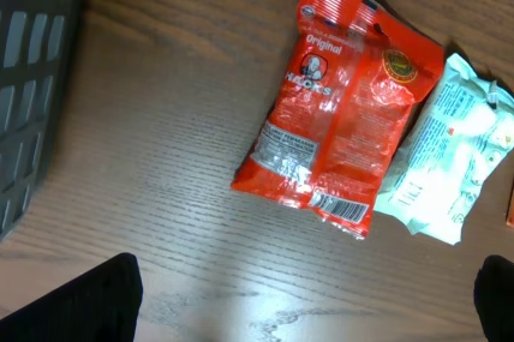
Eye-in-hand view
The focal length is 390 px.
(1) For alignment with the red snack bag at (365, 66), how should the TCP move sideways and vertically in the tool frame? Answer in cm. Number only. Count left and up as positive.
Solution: -4.1, +0.1
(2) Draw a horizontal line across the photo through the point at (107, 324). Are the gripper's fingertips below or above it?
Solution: above
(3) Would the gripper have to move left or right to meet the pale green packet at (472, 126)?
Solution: right
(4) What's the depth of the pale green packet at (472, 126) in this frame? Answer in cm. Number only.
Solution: 28.4
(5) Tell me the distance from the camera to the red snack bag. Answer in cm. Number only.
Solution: 26.0
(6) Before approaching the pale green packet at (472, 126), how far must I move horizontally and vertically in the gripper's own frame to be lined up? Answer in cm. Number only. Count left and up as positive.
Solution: -12.2, -4.5
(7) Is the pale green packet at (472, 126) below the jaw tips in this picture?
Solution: no
